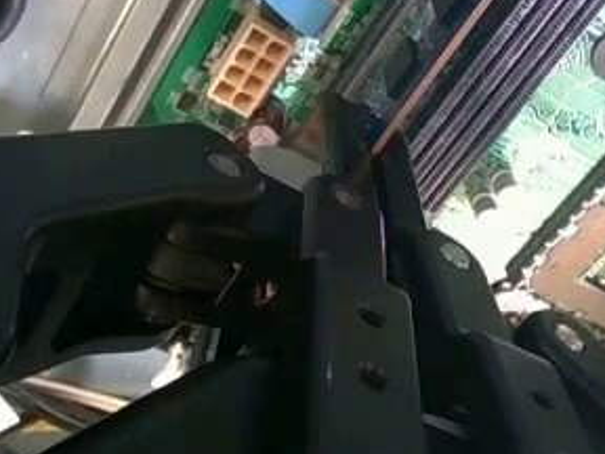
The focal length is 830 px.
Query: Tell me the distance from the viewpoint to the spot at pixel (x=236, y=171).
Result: Roughly 11.4 cm from the viewpoint.
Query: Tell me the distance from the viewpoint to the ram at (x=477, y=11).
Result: Roughly 16.1 cm from the viewpoint.
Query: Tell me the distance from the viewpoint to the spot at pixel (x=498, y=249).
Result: Roughly 20.1 cm from the viewpoint.
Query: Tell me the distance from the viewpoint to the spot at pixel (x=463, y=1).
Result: Roughly 16.2 cm from the viewpoint.
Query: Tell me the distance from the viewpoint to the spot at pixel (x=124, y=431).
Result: Roughly 7.4 cm from the viewpoint.
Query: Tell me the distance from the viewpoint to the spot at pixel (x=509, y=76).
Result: Roughly 17.0 cm from the viewpoint.
